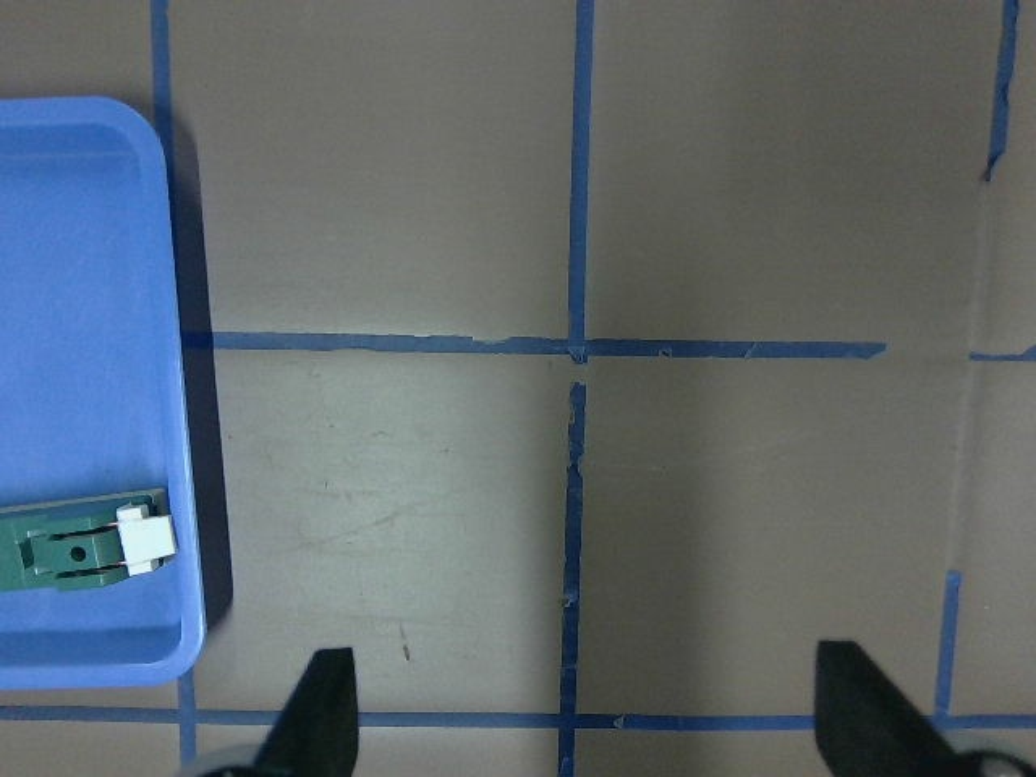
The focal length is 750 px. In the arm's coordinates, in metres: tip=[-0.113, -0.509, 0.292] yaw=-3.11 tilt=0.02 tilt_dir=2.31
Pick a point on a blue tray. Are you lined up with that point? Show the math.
Blue tray: at (91, 371)
Where the gripper would land: (537, 427)
Error right in the image ≈ -0.268 m
Error up in the image ≈ 0.036 m
Image right, in the arm's axes = (cos(yaw), sin(yaw)) = (cos(-3.11), sin(-3.11)) = (-1.000, -0.032)
Image up, in the arm's axes = (-sin(yaw), cos(yaw)) = (0.032, -1.000)
Move = error right · image right + error up · image up = -0.268 · (-1.000, -0.032) + 0.036 · (0.032, -1.000) = (0.269, -0.027) m
New position = tip + move = (-0.113, -0.509) + (0.269, -0.027) = (0.156, -0.536) m
Distance to move = √(0.269² + (-0.027)²) = 0.270 m
Lined up (within 0.02 m)? 0.270 ≥ 0.02, so no
